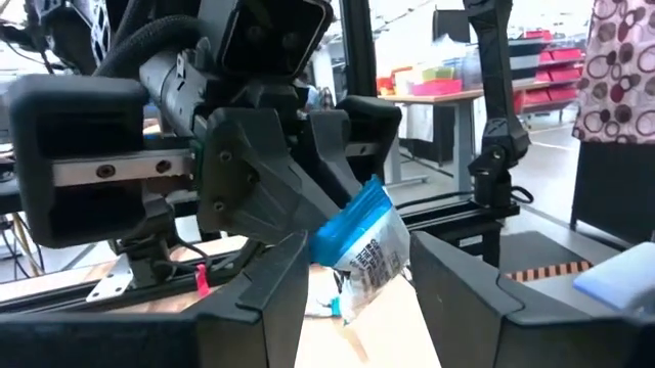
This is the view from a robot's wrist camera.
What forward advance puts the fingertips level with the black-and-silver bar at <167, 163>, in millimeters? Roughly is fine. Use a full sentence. The black-and-silver bar at <167, 163> lies ahead of the gripper tips, along the gripper axis, by 33mm.
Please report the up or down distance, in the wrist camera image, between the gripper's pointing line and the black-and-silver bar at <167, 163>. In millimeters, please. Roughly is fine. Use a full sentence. The TCP, moving up or down in the tool frame to center on the black-and-silver bar at <167, 163>, needs to go 19mm up.
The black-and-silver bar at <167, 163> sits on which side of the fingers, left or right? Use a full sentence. To bring the tool in line with the black-and-silver bar at <167, 163>, nudge it left.
